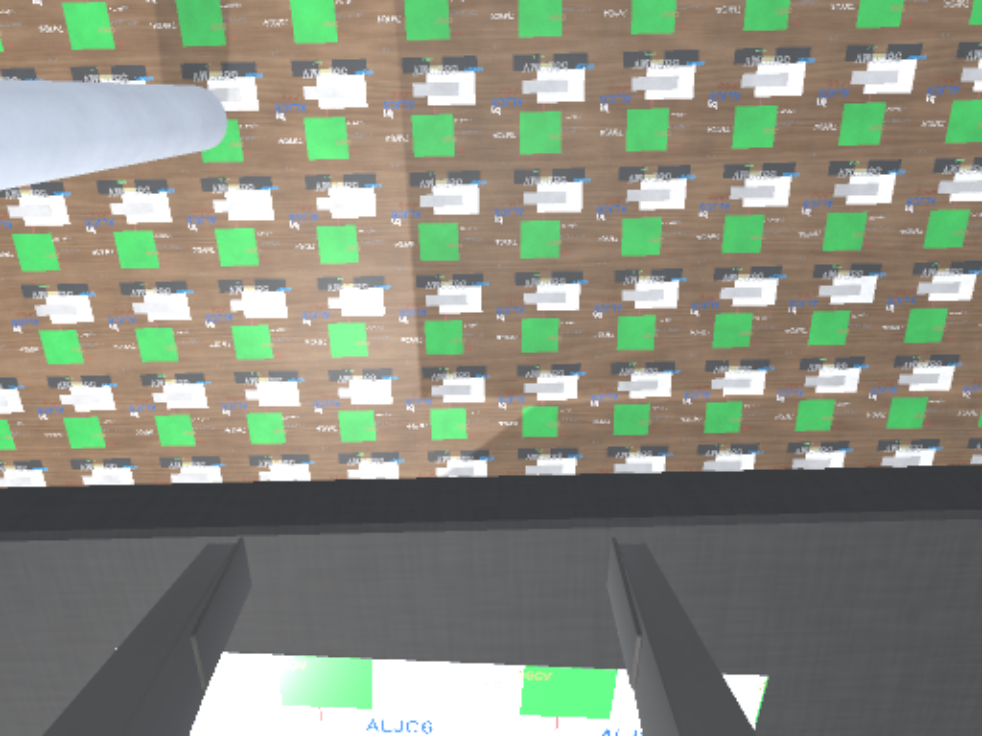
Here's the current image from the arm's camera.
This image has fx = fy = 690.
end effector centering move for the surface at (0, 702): 0.150m to the left, 0.109m down
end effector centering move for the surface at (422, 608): 0.009m to the left, 0.071m down
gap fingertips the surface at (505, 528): 0.079m
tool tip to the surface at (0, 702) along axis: 0.062m
